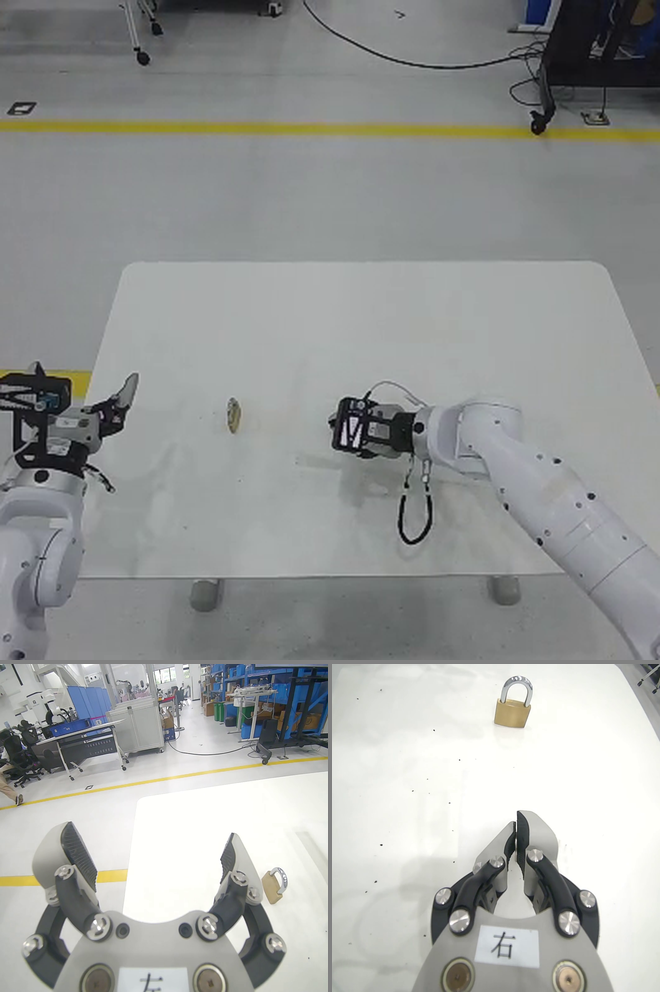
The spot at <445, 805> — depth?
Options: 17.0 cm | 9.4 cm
17.0 cm
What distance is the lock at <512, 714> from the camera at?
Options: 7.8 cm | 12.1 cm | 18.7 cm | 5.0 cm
18.7 cm
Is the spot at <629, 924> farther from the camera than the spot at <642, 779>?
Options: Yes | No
No
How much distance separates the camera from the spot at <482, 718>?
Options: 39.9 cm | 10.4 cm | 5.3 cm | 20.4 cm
20.4 cm
